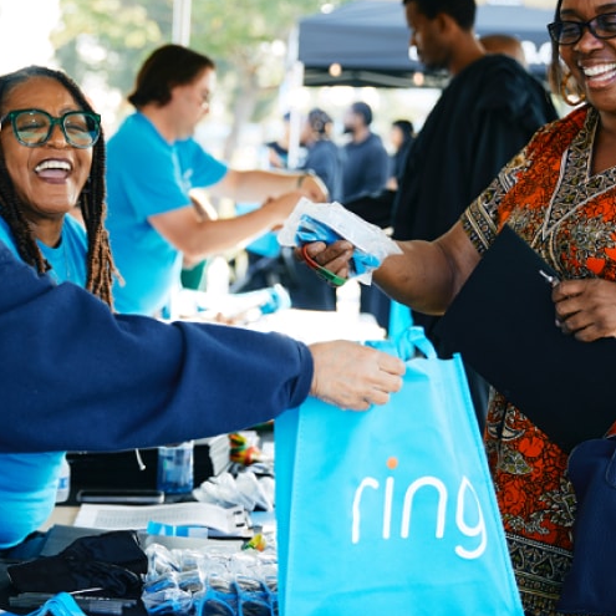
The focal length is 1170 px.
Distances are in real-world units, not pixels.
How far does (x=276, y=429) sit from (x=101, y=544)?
493 mm

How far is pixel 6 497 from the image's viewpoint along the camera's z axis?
2117 millimetres

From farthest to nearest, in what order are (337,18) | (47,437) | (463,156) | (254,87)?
1. (254,87)
2. (337,18)
3. (463,156)
4. (47,437)

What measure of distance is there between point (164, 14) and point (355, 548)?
99.7 ft

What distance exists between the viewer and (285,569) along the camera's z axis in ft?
5.43

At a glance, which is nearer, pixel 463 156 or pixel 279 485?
pixel 279 485

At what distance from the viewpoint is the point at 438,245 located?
2.49 meters

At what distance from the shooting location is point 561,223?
7.01 ft

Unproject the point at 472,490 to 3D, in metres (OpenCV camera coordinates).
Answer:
(0.24, 0.27, 1.71)

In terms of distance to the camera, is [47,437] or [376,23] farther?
[376,23]

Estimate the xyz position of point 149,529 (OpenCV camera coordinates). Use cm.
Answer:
(-32, 45, 234)

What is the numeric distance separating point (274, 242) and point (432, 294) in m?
3.83

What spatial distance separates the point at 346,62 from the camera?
31.6 feet

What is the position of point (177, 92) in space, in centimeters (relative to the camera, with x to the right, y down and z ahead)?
(-49, -81, 443)

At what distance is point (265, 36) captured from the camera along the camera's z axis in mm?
26432

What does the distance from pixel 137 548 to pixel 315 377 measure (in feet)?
1.86

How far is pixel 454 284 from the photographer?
2.48 metres

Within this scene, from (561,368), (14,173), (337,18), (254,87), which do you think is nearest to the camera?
(561,368)

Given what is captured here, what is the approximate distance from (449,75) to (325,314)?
1.12m

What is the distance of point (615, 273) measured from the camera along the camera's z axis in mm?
2042

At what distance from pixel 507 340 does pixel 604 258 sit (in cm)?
22

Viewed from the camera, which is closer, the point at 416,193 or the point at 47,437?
the point at 47,437

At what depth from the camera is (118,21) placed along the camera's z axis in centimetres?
2712
